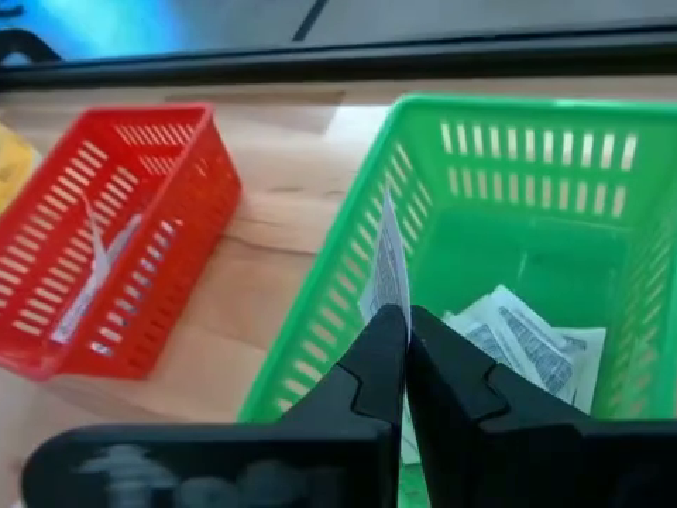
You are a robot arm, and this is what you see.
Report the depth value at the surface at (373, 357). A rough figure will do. About 3in.
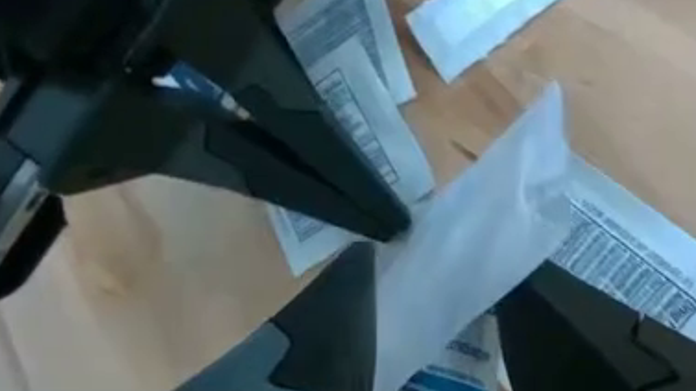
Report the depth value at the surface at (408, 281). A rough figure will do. About 6in.
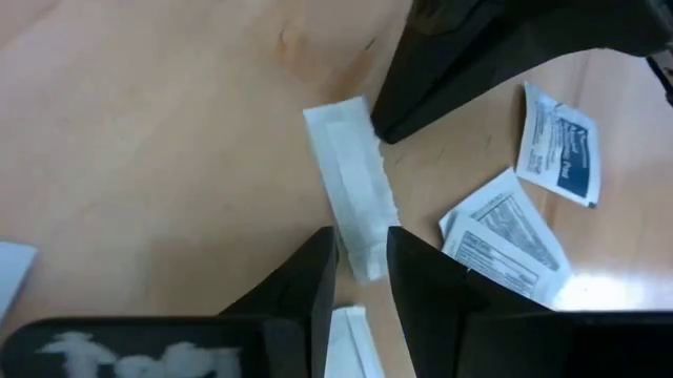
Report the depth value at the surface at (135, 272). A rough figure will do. About 4in.
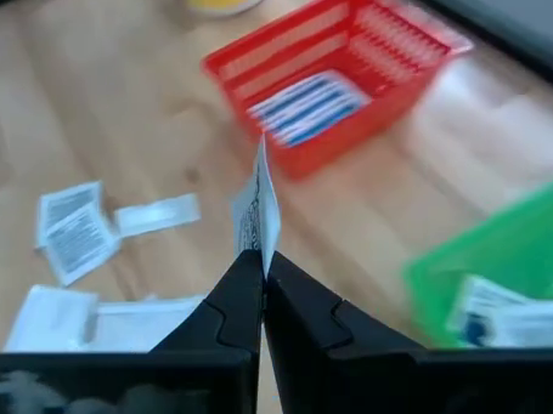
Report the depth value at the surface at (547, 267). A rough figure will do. About 10in.
